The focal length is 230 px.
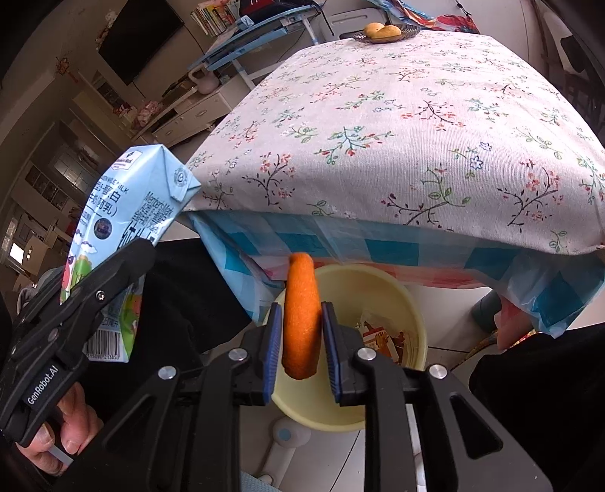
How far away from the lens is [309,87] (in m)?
0.251

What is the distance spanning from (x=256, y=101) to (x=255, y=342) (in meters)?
0.349

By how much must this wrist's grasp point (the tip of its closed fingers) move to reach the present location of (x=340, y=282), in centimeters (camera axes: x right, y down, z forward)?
(5.4, 0.5, 20.5)

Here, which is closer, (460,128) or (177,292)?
(460,128)

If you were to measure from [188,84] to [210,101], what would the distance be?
27.3cm

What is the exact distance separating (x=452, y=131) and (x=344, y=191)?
0.305 ft

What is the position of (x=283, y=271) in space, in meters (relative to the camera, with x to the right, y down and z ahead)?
(-0.033, 0.030, 0.405)

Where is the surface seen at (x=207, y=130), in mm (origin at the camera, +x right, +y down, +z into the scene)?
(-837, -1085, 1721)

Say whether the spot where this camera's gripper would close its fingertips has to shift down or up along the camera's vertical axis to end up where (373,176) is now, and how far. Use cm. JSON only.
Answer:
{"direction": "up", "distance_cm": 8.7}

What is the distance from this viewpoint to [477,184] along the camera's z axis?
0.351ft

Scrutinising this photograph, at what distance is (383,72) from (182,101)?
191.4 centimetres

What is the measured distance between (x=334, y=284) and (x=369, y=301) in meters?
0.088

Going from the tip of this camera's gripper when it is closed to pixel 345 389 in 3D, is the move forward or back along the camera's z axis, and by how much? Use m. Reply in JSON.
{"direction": "back", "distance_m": 0.065}

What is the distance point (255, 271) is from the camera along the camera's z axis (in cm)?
39.2

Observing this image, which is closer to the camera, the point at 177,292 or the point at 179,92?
the point at 177,292

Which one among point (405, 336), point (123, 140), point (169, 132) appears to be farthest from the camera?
point (123, 140)

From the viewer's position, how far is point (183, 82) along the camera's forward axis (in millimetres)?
1247

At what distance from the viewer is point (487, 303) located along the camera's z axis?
0.321 metres

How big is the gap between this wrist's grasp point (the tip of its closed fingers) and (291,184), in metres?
0.104

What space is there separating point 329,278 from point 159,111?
2.336 m

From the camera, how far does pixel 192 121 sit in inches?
61.32

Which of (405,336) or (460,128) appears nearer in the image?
(460,128)

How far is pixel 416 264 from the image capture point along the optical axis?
23.9 cm

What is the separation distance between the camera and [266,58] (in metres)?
1.209

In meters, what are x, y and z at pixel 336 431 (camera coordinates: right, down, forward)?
(0.038, 0.200, 0.205)

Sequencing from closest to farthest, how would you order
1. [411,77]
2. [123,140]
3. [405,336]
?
[411,77] → [405,336] → [123,140]

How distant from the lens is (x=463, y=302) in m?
0.417
